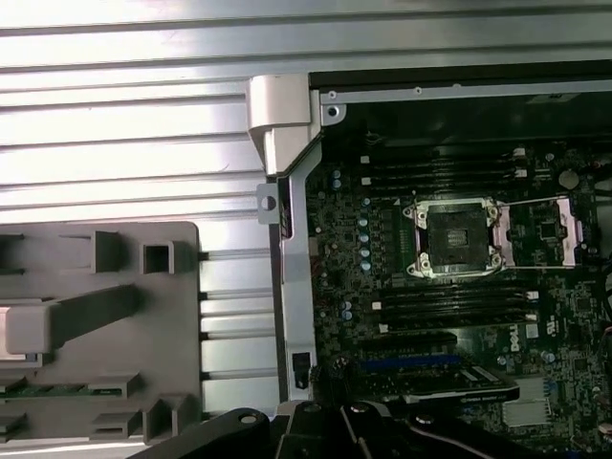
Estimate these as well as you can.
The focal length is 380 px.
the socket at pixel (449, 237) camera range (inches): 14.3
point (578, 171) observed depth (inches): 14.6
lens-to-point (391, 162) distance (inches): 14.3
point (391, 162) / the socket at pixel (449, 237) distance (inches): 3.6
depth reading for point (193, 258) (inches): 14.8
d(point (193, 258), point (207, 330)) (inches): 2.9
